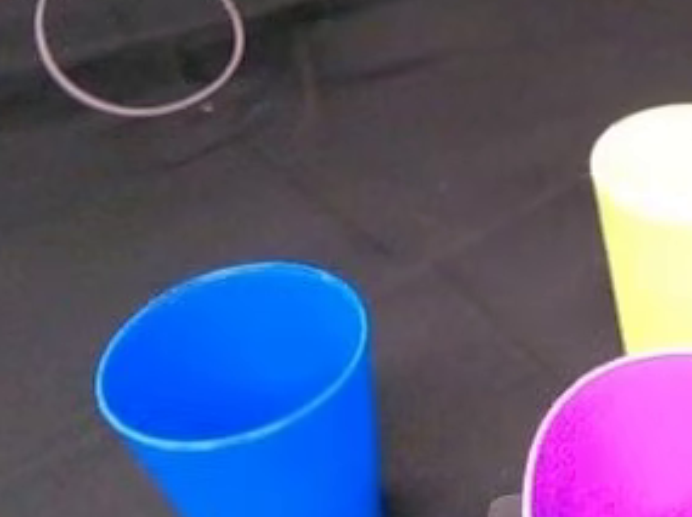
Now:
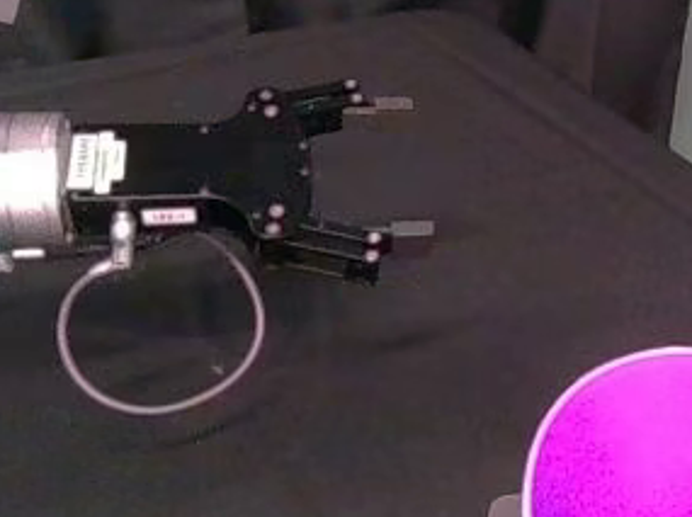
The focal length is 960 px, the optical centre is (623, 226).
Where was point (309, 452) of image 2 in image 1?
[304, 158]
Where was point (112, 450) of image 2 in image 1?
[112, 175]
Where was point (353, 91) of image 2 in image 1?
out of view
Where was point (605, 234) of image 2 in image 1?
out of view
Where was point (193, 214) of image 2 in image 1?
out of view
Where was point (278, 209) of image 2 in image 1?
out of view
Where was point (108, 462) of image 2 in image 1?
[108, 184]
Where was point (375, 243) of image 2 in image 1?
out of view
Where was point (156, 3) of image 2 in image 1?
out of view
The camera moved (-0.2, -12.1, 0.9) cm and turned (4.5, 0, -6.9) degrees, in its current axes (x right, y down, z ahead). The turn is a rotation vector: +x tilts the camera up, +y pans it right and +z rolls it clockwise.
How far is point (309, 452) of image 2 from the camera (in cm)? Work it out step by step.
Same point in image 1: (304, 158)
Lens distortion: small
Without the rotation = (304, 158) rotated by (-4.5, 0, 6.9) degrees = (311, 196)
Shift in y = 196 - 452 = -256 px
Pixels from centre = 196 - 226 = -30 px
Depth = (focal length · move down - pixels from centre · move ahead) / shift = (960 · (-12.1) - (-30) · 0.9) / (-256) = (-11616 - (-27)) / (-256) = -11589 / (-256) = 45.3 cm
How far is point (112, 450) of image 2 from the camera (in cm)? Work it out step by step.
Same point in image 1: (112, 175)
Lens distortion: small
Without the rotation = (112, 175) rotated by (-4.5, 0, 6.9) degrees = (119, 189)
Shift in y = 189 - 450 = -261 px
Pixels from centre = 189 - 226 = -37 px
Depth = (focal length · move down - pixels from centre · move ahead) / shift = (960 · (-12.1) - (-37) · 0.9) / (-261) = (-11616 - (-33.3)) / (-261) = -11582.7 / (-261) = 44.4 cm
